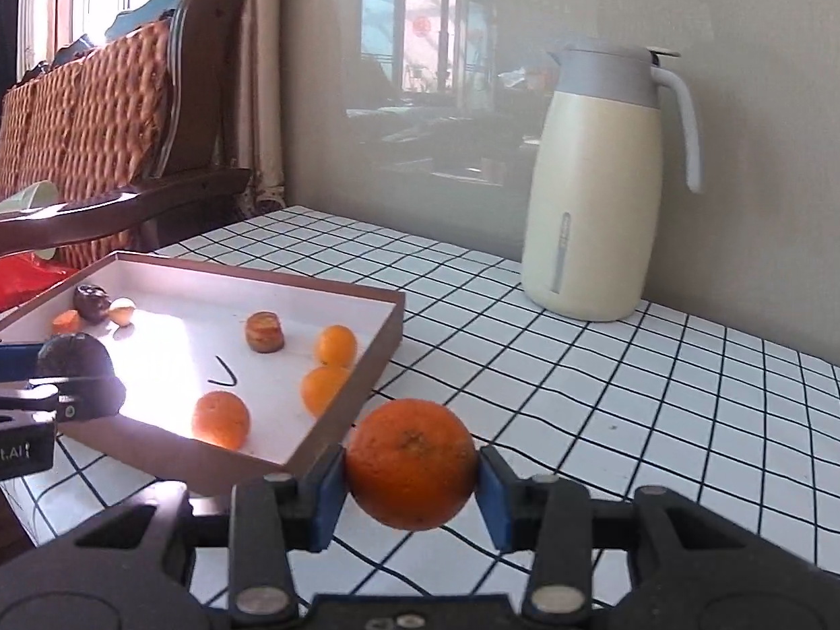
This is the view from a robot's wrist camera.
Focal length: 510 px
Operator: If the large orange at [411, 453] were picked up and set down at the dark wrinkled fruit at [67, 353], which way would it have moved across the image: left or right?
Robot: left
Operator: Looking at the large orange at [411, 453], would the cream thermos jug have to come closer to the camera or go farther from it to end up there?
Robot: closer
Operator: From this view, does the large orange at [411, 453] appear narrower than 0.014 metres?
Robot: No
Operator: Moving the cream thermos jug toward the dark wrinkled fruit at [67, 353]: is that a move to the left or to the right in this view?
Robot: left
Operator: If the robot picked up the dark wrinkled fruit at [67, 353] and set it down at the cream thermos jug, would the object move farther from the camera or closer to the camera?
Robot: farther
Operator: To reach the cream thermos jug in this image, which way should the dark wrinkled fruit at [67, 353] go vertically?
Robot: up
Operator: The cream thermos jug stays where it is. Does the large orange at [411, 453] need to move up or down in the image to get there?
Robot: up
